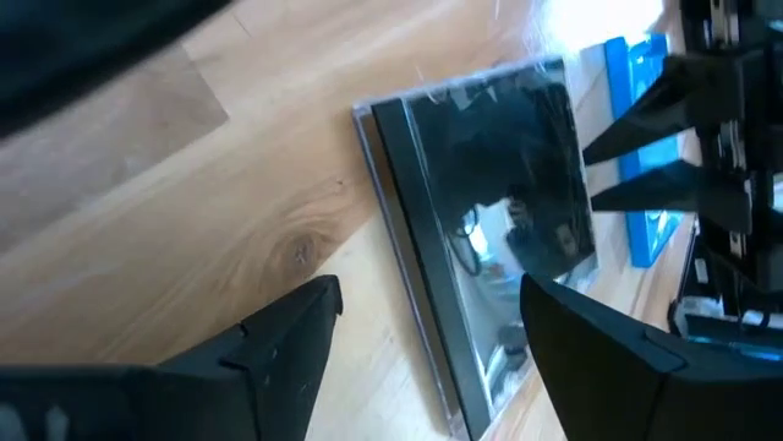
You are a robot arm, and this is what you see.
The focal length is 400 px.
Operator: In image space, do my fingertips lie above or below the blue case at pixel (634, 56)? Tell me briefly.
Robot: In the picture, the fingertips are below the blue case at pixel (634, 56).
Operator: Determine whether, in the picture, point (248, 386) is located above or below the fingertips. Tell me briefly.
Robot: In the picture, point (248, 386) is below the fingertips.
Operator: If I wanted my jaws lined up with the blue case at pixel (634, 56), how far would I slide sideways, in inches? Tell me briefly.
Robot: Just about 6.7 inches to the right.
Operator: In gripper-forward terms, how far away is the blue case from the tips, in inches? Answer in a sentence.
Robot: It's 9.0 inches.
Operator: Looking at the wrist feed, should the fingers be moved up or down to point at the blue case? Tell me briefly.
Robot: Up, in the camera frame.
